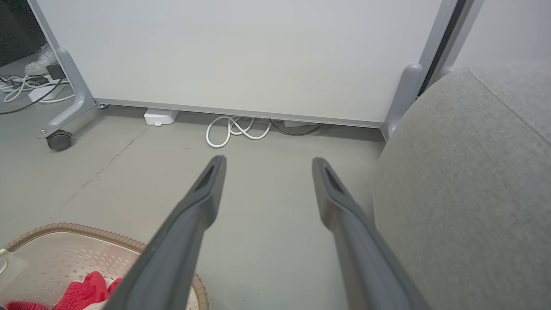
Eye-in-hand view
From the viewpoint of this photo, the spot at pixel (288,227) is 17.9 in away.
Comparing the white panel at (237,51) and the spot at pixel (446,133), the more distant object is the white panel at (237,51).
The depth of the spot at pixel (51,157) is 23.7 in.
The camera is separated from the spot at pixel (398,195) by 10.4 in.
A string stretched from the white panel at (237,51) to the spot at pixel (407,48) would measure 15.1 in.
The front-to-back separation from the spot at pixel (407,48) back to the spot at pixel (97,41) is 3.8 in.
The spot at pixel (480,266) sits 5.3 in from the camera.
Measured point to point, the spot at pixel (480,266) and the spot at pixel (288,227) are 13.6 in apart.
